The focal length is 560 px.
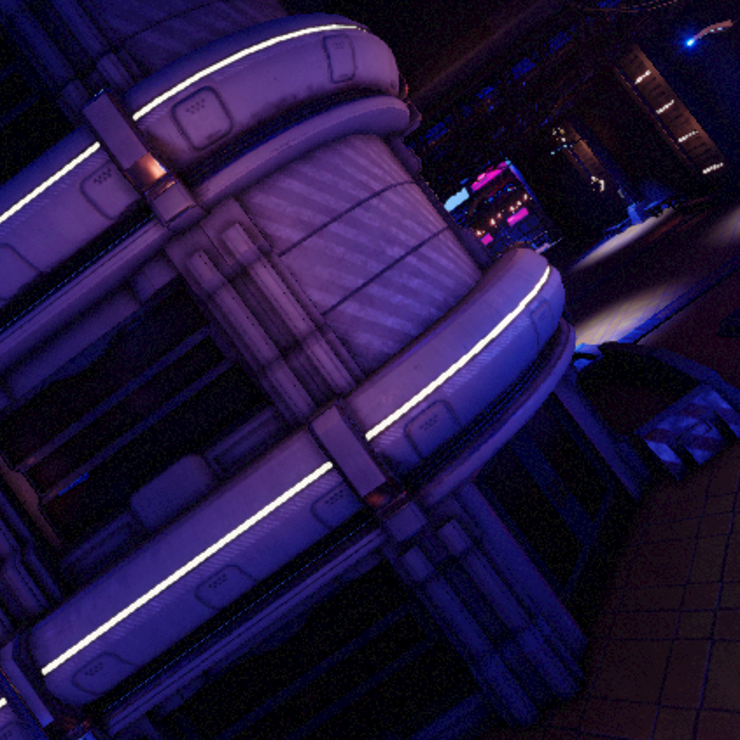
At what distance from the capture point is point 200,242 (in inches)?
280

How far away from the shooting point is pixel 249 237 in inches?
279

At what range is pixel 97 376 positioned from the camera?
7.77 m

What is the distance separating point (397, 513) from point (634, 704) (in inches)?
134

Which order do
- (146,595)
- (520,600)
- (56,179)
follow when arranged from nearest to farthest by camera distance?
(56,179) < (146,595) < (520,600)

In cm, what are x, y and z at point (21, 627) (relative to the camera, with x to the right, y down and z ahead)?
(-452, 328, 734)

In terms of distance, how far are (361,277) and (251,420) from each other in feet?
8.14

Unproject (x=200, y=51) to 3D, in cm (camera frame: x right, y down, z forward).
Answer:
(-212, -397, 640)

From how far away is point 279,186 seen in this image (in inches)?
293

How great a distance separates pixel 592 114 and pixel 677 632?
99.7ft

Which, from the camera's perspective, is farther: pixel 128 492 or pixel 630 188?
pixel 630 188

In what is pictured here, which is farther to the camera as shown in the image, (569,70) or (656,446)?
(569,70)

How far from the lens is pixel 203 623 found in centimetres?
732

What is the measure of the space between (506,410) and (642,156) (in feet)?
92.7

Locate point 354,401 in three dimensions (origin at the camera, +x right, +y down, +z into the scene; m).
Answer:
(-0.22, 0.34, 6.81)

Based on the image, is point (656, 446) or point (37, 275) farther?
point (656, 446)

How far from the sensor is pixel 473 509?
7.94 m

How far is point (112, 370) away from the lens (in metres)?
7.77

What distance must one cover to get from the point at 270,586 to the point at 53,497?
3401mm

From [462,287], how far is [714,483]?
5.03m

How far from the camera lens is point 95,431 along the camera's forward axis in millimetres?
7856

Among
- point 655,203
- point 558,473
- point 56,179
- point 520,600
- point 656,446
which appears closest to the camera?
point 56,179

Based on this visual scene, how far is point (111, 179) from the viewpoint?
627 cm
